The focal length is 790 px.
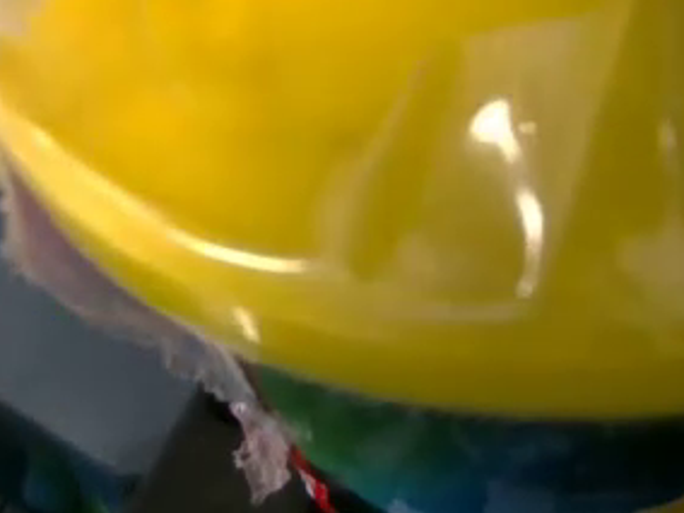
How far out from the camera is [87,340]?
0.326 meters

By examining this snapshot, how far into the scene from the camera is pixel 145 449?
11.69 inches

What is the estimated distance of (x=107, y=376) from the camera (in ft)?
1.039

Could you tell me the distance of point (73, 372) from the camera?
0.319 metres
